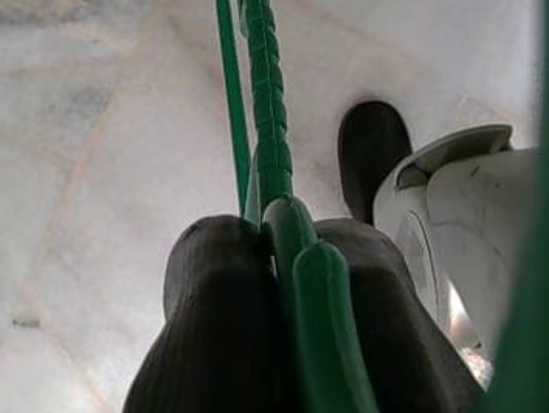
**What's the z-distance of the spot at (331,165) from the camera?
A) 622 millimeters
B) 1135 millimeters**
A) 622 millimeters

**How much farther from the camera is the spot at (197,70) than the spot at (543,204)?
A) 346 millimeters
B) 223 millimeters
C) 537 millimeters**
C) 537 millimeters

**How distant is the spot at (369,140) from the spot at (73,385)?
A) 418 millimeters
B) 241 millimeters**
A) 418 millimeters

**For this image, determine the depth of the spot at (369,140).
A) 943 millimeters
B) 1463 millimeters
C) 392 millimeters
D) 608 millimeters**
D) 608 millimeters

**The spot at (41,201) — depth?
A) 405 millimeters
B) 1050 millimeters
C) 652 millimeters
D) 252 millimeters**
C) 652 millimeters

